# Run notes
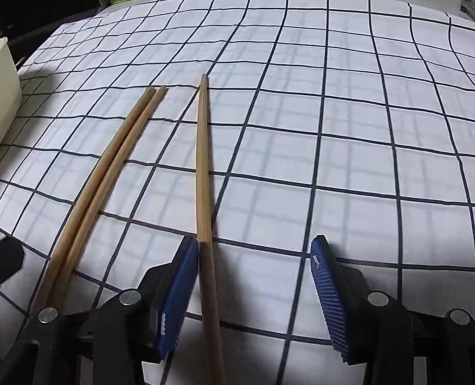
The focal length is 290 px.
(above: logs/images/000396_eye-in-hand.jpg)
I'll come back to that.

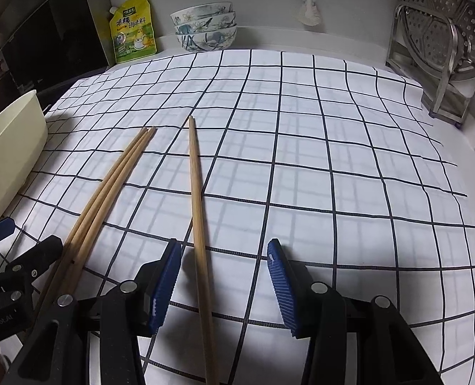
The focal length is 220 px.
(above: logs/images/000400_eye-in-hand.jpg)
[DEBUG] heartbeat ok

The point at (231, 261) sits 12.5 centimeters from the camera.
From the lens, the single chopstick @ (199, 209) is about 14.8 centimeters away.
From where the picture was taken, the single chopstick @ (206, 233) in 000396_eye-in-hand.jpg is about 13.7 centimeters away.
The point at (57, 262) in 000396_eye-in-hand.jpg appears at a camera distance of 13.6 centimeters.
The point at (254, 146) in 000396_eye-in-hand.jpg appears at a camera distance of 16.7 centimeters.
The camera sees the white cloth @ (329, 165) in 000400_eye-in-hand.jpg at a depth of 16.6 centimeters.
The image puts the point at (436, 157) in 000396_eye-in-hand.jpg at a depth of 14.3 centimeters.
